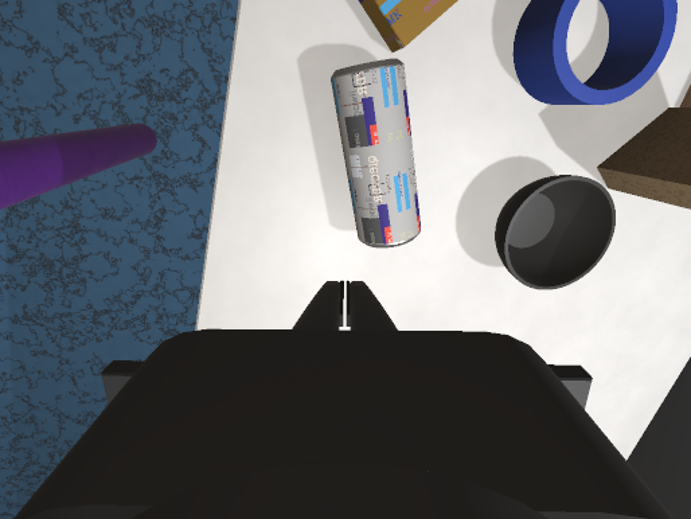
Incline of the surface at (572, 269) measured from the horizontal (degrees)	80 degrees
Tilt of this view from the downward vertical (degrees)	25 degrees
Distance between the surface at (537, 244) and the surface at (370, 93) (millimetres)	234 mm
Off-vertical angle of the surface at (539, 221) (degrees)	90 degrees
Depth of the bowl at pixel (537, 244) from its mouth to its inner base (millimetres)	45 mm
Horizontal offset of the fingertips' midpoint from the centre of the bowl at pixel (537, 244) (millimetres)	211 mm
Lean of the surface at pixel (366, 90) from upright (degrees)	72 degrees
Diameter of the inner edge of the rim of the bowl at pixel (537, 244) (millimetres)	96 mm
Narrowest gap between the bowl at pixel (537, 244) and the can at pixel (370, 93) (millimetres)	70 mm
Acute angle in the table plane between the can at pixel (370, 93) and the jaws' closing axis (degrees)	80 degrees
